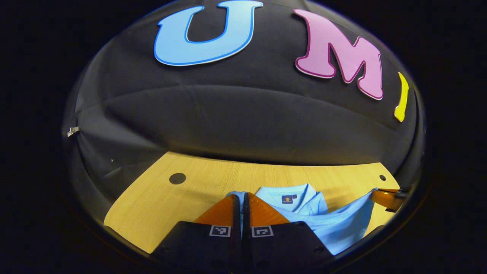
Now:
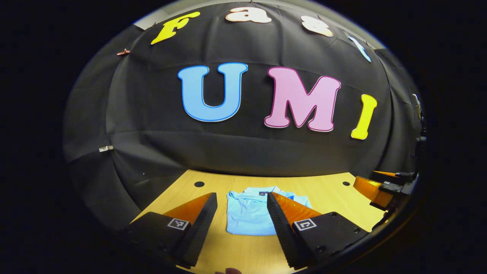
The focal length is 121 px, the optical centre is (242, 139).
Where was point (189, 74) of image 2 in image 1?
[174, 17]
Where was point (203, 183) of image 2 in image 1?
[184, 176]
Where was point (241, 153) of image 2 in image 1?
[251, 122]
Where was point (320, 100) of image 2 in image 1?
[368, 57]
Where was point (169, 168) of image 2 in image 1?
[142, 151]
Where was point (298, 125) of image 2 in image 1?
[346, 80]
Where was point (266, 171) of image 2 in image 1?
[291, 156]
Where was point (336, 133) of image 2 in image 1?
[382, 106]
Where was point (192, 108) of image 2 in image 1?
[168, 49]
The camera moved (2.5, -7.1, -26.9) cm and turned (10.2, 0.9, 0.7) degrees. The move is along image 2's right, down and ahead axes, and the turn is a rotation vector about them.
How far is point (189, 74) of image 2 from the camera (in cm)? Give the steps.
Same point in image 1: (174, 17)
Lens distortion: too large to triangulate
Depth ≈ 43.5 cm
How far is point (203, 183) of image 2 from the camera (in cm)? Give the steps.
Same point in image 1: (184, 176)
Lens distortion: too large to triangulate
Depth ≈ 57.3 cm
